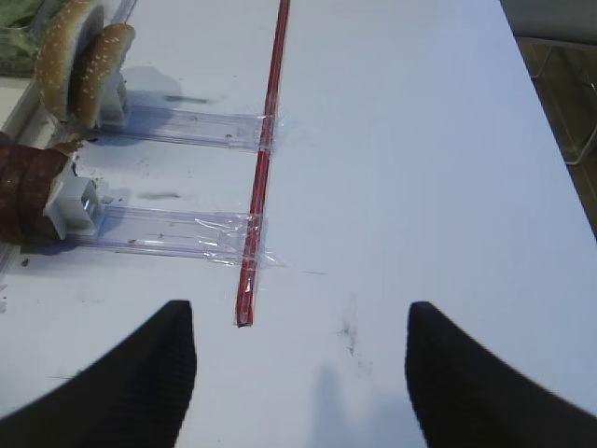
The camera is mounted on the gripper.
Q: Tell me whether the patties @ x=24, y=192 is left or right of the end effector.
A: left
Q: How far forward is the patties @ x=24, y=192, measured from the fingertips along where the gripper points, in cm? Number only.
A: 16.1
